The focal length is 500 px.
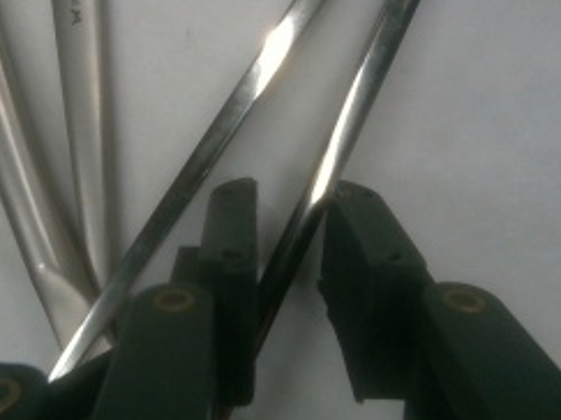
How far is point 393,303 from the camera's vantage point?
0.234 feet

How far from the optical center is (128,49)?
0.368 feet

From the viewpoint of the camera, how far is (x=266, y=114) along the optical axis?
0.11 m

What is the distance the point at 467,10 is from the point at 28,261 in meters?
0.11

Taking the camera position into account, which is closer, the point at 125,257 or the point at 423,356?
the point at 423,356

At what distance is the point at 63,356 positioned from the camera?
4.32 inches

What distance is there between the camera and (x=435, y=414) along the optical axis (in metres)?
0.06

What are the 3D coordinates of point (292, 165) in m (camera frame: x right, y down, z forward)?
(0.002, -0.010, 0.114)

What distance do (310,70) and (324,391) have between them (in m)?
0.07

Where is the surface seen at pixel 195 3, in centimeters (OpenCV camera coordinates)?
(-1.9, -4.7, 11.1)

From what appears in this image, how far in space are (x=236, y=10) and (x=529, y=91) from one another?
0.07m

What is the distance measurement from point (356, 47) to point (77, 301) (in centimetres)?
8.6

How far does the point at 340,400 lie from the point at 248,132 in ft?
0.21

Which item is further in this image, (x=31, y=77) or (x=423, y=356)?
(x=31, y=77)

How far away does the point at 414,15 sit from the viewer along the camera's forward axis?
0.11 meters

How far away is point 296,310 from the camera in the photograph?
0.387 ft

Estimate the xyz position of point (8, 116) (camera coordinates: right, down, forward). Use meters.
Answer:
(-0.064, -0.022, 0.113)

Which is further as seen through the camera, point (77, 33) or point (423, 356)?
point (77, 33)

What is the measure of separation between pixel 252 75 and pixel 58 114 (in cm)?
4.7

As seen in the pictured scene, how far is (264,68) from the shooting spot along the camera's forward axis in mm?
112

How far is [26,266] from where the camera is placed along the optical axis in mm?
114
